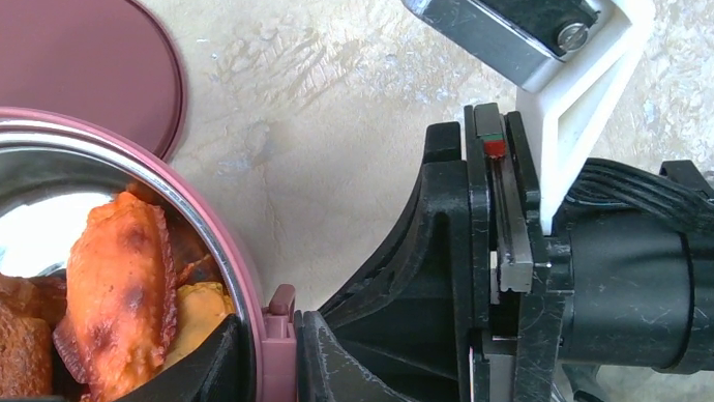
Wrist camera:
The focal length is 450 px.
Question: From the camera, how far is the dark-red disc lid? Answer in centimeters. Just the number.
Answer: 26.9

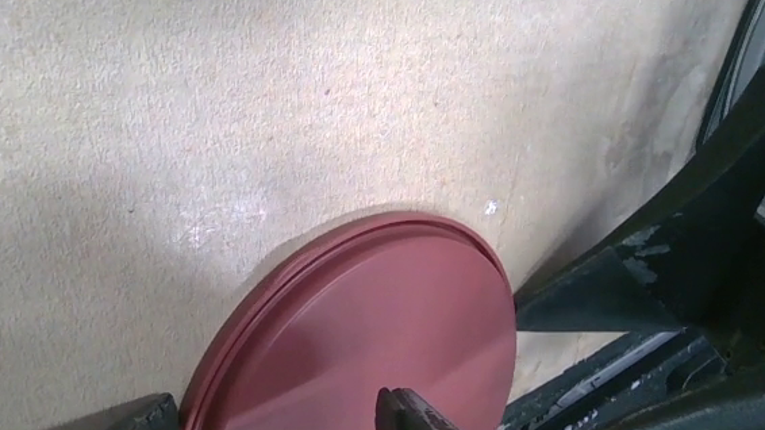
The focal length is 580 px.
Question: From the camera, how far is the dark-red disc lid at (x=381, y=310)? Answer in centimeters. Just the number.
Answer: 17.3

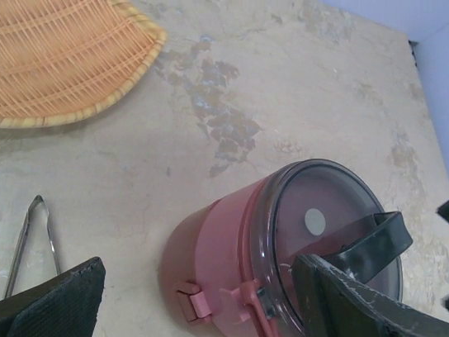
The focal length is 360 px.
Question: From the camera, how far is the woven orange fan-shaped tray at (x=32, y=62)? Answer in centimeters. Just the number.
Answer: 34.7

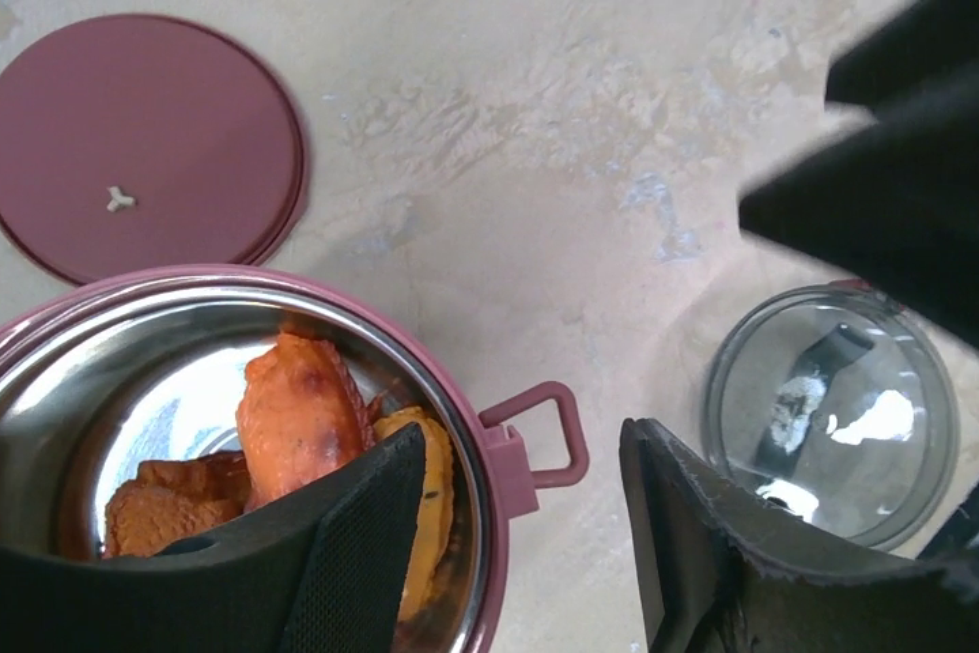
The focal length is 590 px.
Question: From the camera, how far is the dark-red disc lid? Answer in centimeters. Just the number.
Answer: 28.2

